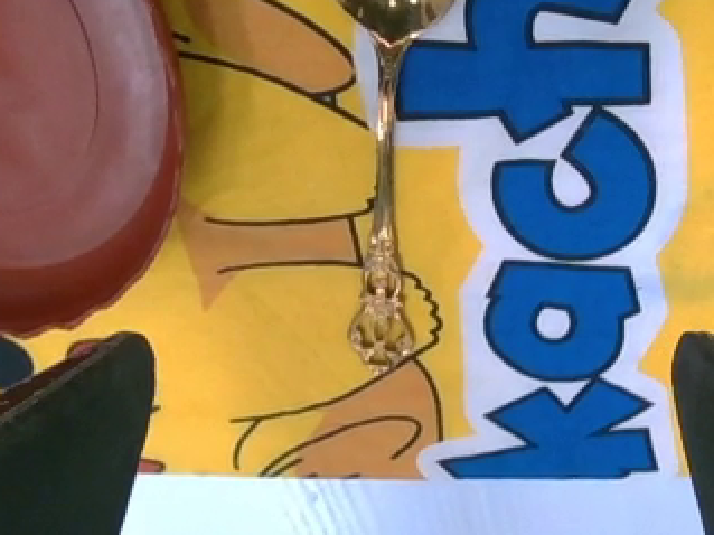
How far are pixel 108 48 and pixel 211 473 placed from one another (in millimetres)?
169

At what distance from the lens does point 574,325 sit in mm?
260

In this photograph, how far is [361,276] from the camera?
268mm

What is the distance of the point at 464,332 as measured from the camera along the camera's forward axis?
272 millimetres

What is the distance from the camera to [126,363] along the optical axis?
5.48 inches

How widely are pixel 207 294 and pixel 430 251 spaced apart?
76mm

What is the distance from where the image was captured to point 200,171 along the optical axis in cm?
25.9

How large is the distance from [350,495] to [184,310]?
9.6 cm

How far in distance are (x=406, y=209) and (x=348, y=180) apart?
0.061 feet

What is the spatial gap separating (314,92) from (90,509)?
0.455 ft

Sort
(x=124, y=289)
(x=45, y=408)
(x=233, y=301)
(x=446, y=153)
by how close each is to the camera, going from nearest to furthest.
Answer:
(x=45, y=408) < (x=446, y=153) < (x=124, y=289) < (x=233, y=301)

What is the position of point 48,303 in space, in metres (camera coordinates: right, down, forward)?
(-0.097, 0.011, 0.285)

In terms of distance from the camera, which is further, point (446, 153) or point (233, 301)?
point (233, 301)

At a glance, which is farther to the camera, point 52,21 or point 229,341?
point 229,341

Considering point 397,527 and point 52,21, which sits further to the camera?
point 397,527

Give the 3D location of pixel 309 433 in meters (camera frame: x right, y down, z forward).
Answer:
(-0.016, 0.058, 0.314)

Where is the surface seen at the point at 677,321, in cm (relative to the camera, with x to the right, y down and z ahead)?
(9.4, 1.6, 25.0)

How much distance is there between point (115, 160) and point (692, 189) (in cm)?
16.3

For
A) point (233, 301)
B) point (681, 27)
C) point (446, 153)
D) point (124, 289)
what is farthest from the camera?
point (233, 301)

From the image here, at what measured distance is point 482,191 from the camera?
0.24 m

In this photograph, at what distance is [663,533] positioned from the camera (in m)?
0.30

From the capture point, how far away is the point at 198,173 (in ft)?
0.85

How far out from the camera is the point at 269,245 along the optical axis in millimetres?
268
